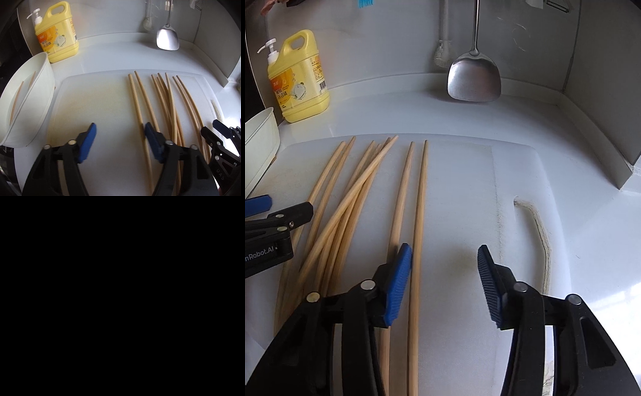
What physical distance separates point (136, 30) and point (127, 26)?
0.138 ft

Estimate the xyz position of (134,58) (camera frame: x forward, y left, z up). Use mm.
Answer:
(238, -39, 120)

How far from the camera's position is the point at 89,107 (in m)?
0.146

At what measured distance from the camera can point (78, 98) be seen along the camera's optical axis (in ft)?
0.515

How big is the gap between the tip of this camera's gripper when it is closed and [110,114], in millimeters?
22

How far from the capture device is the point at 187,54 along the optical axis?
0.279 meters

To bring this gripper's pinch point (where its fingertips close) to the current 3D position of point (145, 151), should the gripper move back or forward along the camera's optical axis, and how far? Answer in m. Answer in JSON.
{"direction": "back", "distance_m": 0.024}

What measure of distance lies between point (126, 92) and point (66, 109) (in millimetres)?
113

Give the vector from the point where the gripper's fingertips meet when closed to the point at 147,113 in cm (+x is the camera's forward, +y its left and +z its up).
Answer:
(0.6, -4.1, 1.5)

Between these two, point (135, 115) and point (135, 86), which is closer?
point (135, 115)

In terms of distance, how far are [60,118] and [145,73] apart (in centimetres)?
18.9

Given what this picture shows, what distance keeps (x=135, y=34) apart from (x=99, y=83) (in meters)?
0.271

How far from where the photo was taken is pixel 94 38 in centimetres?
28.9

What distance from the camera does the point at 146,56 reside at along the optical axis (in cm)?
24.7

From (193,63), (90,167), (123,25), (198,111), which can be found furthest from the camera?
(123,25)

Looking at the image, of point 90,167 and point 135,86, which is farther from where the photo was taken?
point 135,86

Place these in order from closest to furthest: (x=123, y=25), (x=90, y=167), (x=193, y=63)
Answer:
(x=90, y=167) < (x=193, y=63) < (x=123, y=25)

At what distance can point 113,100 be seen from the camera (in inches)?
5.97

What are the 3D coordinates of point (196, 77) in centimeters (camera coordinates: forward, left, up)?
(18.6, -21.0, 6.5)

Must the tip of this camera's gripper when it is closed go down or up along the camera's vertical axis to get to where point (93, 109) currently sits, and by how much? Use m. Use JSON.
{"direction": "up", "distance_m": 0.020}

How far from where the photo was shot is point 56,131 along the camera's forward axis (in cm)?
12.3

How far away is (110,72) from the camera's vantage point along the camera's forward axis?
192mm

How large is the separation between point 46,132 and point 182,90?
279 millimetres

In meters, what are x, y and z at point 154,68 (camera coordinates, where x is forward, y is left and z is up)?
(0.213, -0.087, 0.084)

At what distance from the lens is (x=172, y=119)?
12.2 cm

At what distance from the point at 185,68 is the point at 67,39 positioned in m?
0.382

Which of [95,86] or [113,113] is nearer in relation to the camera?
[113,113]
